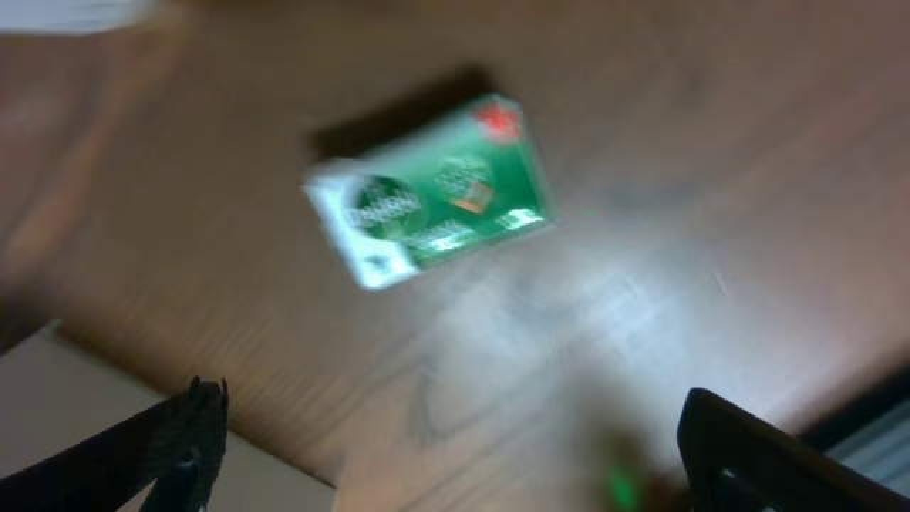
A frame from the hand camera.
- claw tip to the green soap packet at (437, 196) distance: 10.5cm
